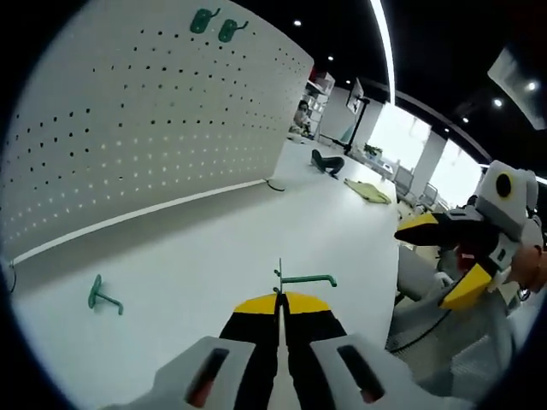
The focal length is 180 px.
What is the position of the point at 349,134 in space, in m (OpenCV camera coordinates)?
(0.830, -0.870, 1.866)

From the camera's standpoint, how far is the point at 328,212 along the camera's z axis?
1.558 feet

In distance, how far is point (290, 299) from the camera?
90 millimetres

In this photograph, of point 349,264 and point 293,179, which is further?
point 293,179

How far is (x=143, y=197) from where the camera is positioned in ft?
0.770

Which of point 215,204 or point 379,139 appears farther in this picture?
point 379,139

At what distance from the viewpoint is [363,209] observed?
23.27 inches

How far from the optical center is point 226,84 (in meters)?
0.240

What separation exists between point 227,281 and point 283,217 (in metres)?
0.202

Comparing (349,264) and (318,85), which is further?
(318,85)

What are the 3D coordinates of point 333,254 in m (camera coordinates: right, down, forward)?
(0.108, 0.087, 0.330)

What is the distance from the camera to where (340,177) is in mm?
856

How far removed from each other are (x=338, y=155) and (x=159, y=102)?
156.6cm

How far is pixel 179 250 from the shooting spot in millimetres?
223

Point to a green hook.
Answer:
(301, 278)

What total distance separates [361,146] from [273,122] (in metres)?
4.065

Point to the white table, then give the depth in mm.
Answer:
(222, 248), 257 mm

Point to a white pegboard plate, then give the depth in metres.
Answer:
(155, 111), 0.178 metres

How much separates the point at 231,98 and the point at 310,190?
379 millimetres

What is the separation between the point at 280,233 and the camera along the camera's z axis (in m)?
0.334
